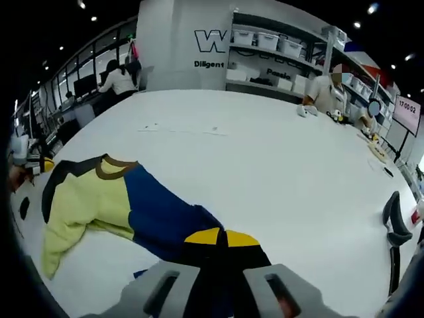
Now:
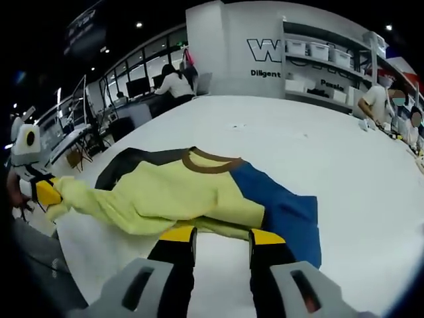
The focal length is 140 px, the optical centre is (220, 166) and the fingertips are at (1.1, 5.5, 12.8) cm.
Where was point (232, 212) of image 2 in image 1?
[109, 214]
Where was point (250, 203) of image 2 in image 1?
[127, 205]
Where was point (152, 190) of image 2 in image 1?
[70, 199]
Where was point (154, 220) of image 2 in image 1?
[72, 227]
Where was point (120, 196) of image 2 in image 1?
[53, 206]
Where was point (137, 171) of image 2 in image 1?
[64, 183]
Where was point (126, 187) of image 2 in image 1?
[57, 198]
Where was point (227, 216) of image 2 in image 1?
[107, 218]
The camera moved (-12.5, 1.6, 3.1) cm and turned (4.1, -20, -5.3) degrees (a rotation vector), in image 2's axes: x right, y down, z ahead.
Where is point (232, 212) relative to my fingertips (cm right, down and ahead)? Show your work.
Same point in image 1: (109, 214)
Lens distortion: too large to triangulate
Depth: about 15.9 cm
Right of the camera: about 1.5 cm
Down from the camera: about 5.5 cm
From the fingertips = (right, down, depth) - fingertips = (1.5, 5.5, 15.9) - (1.1, 5.5, 12.8) = (0.4, 0.0, 3.1) cm
Between the fingers? no
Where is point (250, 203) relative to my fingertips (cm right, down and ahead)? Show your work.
Same point in image 1: (127, 205)
Lens distortion: too large to triangulate
Depth: about 16.6 cm
Right of the camera: about 3.7 cm
Down from the camera: about 4.6 cm
From the fingertips = (right, down, depth) - fingertips = (3.7, 4.6, 16.6) - (1.1, 5.5, 12.8) = (2.6, -0.9, 3.8) cm
Between the fingers? no
